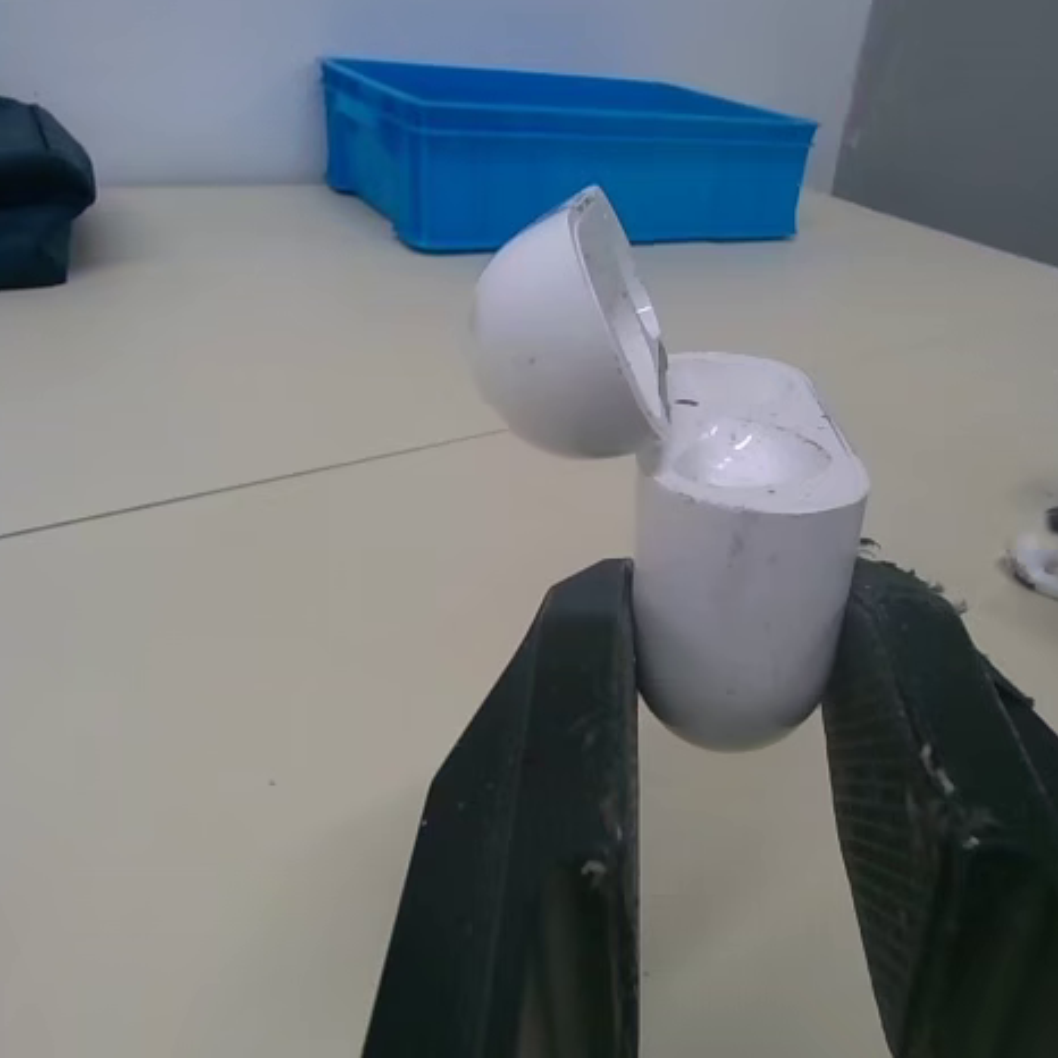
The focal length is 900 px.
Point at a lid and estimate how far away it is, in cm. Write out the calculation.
Location: (571, 364)
Endpoints: (526, 231), (601, 455)
Size in pixels = √((601 - 526)² + (455 - 231)²) = 236 px
Physical size ≈ 2.0 cm
Depth = focal length · physical size / size in pixels = 900 · 2.0 / 236 = 7.6 cm
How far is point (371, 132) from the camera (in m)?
0.516
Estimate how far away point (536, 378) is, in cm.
7.3
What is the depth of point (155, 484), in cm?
26.5
